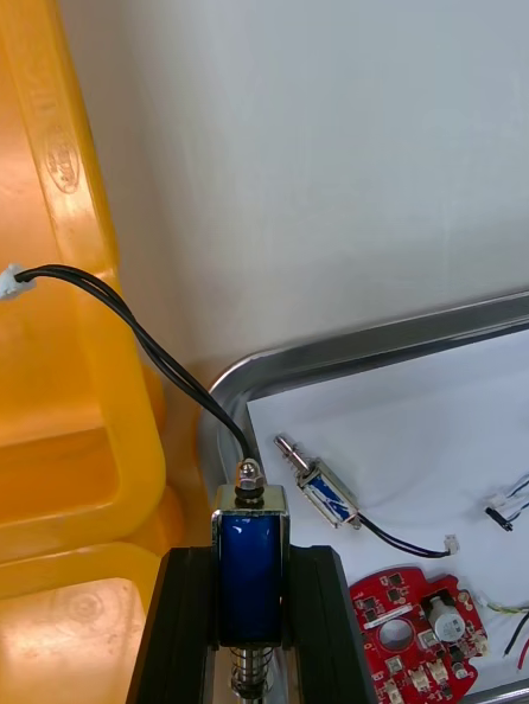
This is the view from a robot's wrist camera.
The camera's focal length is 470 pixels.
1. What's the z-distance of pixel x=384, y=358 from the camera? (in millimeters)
It's roughly 228 mm from the lens.
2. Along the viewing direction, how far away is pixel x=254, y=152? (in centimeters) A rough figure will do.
That's 20 cm.
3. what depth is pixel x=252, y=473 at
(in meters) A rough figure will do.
0.10 m or so.
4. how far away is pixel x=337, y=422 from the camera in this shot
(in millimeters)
Maybe 234 mm.
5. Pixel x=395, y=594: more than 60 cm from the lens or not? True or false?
False.
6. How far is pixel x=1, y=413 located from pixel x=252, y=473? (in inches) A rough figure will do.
Close to 7 in.
